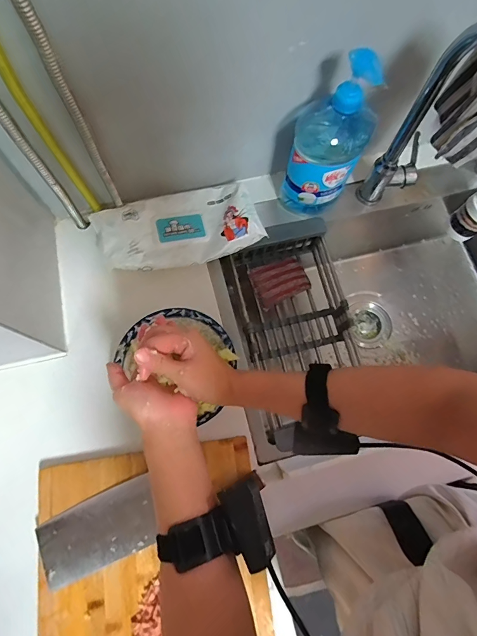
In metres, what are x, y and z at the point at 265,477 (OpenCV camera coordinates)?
(0.041, 0.242, 0.545)

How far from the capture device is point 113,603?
48.0 cm

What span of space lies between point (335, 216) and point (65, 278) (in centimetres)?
52.5

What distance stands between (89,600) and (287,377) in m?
0.419

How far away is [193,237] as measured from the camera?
617 mm

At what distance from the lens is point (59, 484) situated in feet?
1.695

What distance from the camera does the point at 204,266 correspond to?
0.634 meters

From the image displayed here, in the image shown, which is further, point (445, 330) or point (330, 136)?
point (445, 330)

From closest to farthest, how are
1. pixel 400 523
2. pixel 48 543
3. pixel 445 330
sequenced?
1. pixel 400 523
2. pixel 48 543
3. pixel 445 330

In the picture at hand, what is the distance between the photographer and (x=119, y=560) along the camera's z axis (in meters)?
0.489

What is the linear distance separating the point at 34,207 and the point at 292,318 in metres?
0.502

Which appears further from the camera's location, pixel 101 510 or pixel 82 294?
pixel 82 294

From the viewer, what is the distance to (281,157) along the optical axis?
0.645m

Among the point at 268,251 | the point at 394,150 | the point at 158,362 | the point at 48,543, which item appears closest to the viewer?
the point at 158,362

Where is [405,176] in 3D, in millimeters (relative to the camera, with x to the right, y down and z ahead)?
(295, -252, 637)

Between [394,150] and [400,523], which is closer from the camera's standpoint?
[400,523]

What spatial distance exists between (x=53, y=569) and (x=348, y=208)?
76.1cm

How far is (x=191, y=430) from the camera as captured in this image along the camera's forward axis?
359mm

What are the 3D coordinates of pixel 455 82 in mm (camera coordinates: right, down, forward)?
(249, -270, 412)

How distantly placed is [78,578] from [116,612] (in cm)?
6.7

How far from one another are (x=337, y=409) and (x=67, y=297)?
485 millimetres

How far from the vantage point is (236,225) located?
0.603 metres

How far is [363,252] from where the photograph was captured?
856 mm
